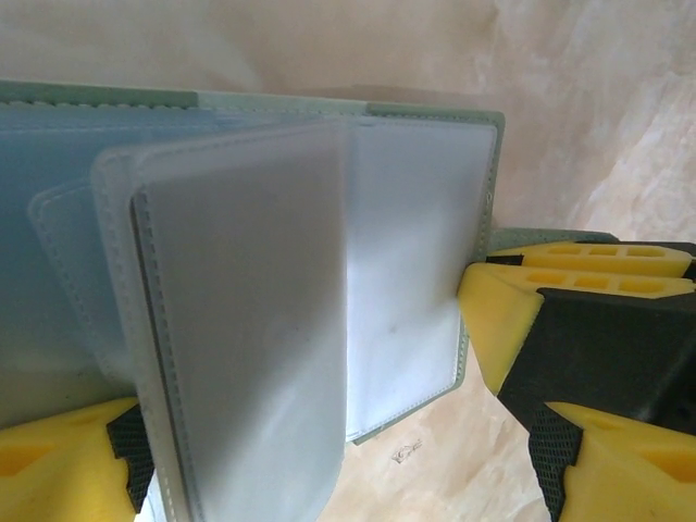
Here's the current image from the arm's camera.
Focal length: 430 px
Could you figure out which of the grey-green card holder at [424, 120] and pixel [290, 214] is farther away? grey-green card holder at [424, 120]
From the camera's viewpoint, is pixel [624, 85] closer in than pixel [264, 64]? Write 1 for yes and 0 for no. 0
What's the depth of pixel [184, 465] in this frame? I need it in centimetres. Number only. 7.8
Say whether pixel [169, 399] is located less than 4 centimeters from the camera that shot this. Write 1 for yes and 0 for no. 0
